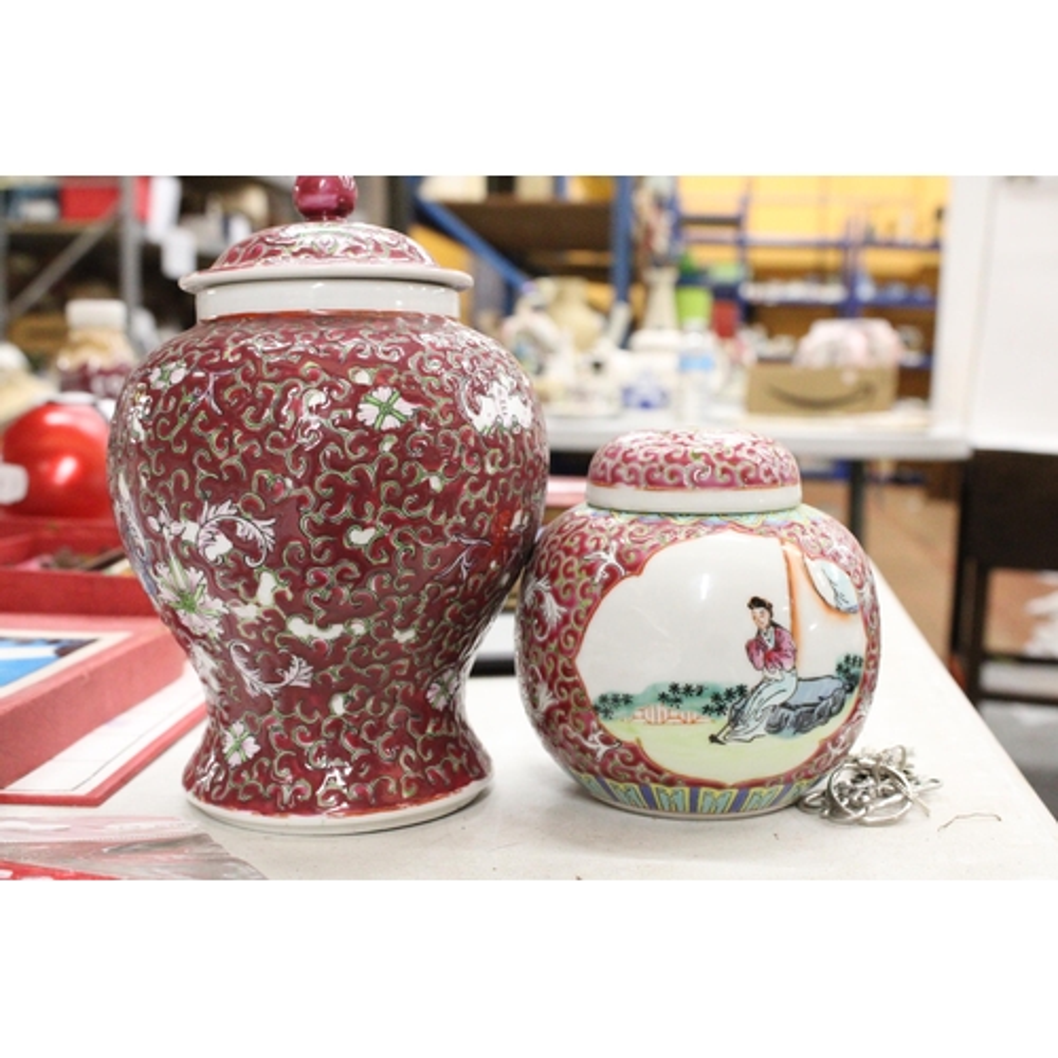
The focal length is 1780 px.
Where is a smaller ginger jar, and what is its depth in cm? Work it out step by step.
Pixel: (699, 629)
Edge pixels: (682, 430), (712, 815)
Apparent size = sqrt((712 - 682)^2 + (815 - 430)^2) = 386 px
Real size ≈ 16.7 cm
Distance from the camera = focal length * real size / apparent size = 1780 * 16.7 / 386 = 77.0 cm
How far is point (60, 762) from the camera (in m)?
0.863
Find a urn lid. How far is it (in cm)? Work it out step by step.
Pixel: (324, 246)
Edge pixels: (180, 280), (468, 276)
Apparent size = sqrt((468 - 180)^2 + (280 - 276)^2) = 288 px
Real size ≈ 12.6 cm
Distance from the camera = focal length * real size / apparent size = 1780 * 12.6 / 288 = 77.9 cm
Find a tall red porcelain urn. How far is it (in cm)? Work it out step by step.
Pixel: (331, 519)
Edge pixels: (324, 176), (337, 830)
Apparent size = sqrt((337 - 324)^2 + (830 - 176)^2) = 654 px
Real size ≈ 28.1 cm
Distance from the camera = focal length * real size / apparent size = 1780 * 28.1 / 654 = 76.5 cm
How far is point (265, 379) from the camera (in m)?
0.736
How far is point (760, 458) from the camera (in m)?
0.780
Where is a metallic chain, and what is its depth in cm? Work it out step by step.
Pixel: (870, 790)
Edge pixels: (798, 805), (938, 779)
Apparent size = sqrt((938 - 798)^2 + (805 - 779)^2) = 142 px
Real size ≈ 6.6 cm
Distance from the camera = focal length * real size / apparent size = 1780 * 6.6 / 142 = 82.7 cm
